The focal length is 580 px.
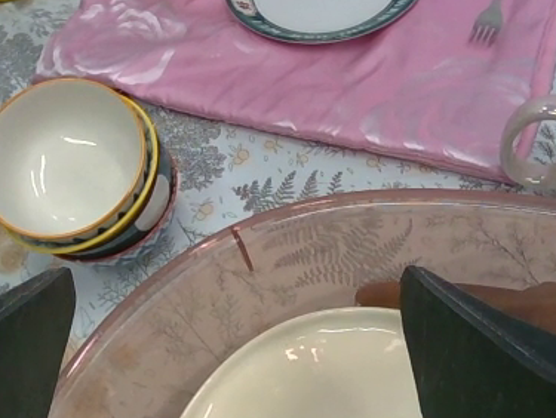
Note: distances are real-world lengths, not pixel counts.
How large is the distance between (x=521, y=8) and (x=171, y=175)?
0.36 metres

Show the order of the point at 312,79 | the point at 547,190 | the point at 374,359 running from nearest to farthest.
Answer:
the point at 374,359 < the point at 547,190 < the point at 312,79

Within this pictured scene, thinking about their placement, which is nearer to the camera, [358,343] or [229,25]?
[358,343]

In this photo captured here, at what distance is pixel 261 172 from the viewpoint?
0.49m

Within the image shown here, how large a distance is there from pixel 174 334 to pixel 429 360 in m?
0.18

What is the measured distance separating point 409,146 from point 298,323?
0.625ft

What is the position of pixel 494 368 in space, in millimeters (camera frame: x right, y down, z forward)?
(35, 26, 96)

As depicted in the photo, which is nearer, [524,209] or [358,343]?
[524,209]

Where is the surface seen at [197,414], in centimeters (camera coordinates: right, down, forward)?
(-4.4, 11.2, 31.6)

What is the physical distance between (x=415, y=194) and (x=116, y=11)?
0.46 meters

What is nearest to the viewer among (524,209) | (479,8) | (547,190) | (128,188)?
(524,209)

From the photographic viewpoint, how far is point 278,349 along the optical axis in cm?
33.2

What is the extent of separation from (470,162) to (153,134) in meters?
0.23

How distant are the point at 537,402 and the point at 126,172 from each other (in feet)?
1.06

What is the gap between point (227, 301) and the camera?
0.29 m

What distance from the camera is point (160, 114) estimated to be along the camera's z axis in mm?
535

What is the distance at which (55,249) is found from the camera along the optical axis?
363 mm

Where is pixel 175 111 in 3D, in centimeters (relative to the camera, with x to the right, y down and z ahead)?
(-9.5, -9.0, 53.4)

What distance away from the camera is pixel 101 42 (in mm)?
583

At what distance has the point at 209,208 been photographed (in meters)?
0.47

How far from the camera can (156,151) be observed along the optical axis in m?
0.38

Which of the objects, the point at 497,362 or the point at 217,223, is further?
the point at 217,223

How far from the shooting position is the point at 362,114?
47.9 cm
